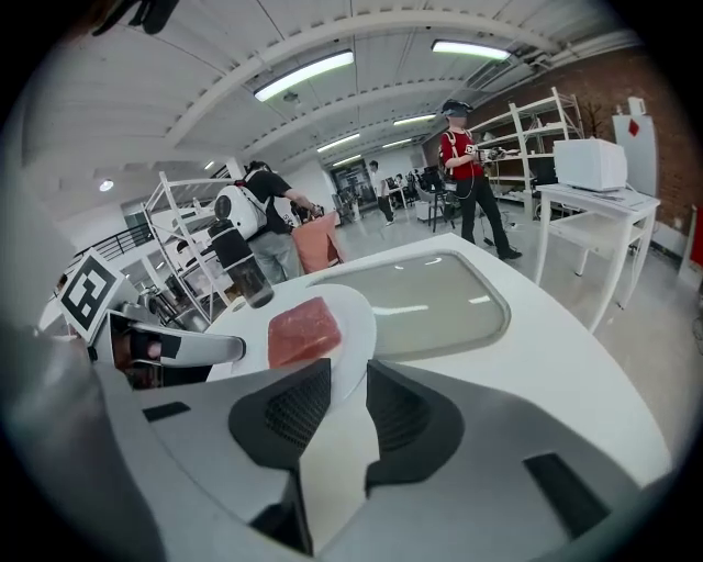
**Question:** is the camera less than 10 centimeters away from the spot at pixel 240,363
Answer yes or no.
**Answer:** no

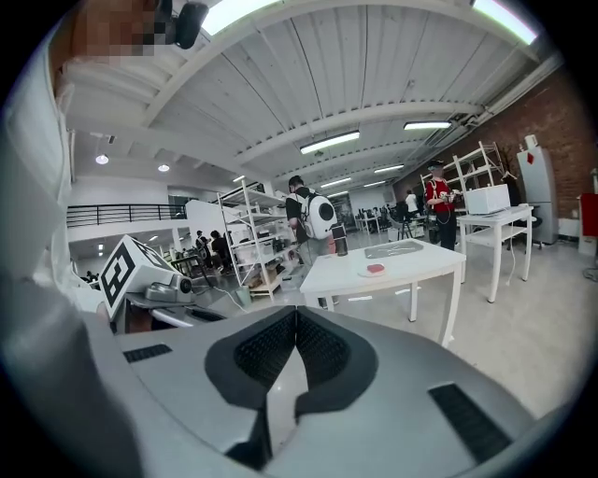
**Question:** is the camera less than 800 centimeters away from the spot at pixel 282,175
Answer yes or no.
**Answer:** yes

